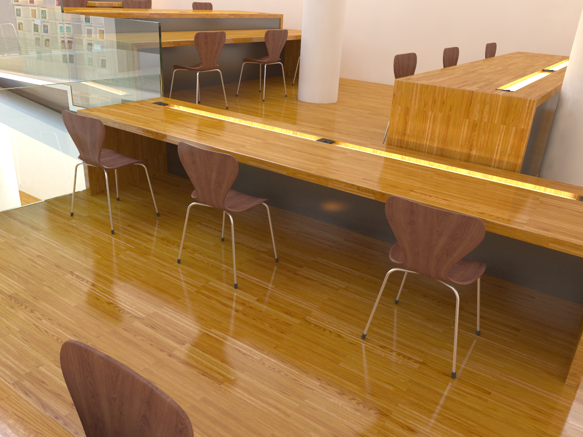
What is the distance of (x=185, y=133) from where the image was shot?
2.98 meters

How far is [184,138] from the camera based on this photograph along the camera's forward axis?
2.88 m

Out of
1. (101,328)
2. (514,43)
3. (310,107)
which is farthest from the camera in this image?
(514,43)

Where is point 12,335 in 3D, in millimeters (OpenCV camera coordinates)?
(-1181, 496, 2140)

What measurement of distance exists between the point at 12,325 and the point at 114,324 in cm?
43

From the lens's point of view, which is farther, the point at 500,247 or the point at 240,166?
the point at 240,166

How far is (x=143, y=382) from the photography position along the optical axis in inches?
37.8

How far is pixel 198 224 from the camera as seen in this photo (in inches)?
128

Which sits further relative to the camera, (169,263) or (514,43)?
(514,43)

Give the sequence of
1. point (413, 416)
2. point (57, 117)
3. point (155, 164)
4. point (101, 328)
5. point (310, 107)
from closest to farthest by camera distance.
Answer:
point (413, 416), point (101, 328), point (57, 117), point (155, 164), point (310, 107)

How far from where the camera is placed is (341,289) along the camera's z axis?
2.62 meters

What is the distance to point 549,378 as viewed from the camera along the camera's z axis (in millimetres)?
2079

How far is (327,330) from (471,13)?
16.4 feet

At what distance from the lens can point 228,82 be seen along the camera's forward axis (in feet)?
20.0

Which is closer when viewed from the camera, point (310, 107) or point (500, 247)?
point (500, 247)

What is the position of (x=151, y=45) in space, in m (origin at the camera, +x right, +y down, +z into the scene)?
(-1.07, -1.32, 3.86)

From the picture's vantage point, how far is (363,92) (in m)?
6.06

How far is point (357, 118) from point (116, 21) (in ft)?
7.24

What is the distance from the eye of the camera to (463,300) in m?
2.60

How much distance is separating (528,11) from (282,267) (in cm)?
461

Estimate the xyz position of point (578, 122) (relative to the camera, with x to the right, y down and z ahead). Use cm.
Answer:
(159, -54, 281)

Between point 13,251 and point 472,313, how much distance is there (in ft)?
8.09

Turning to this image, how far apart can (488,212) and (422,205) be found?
39cm
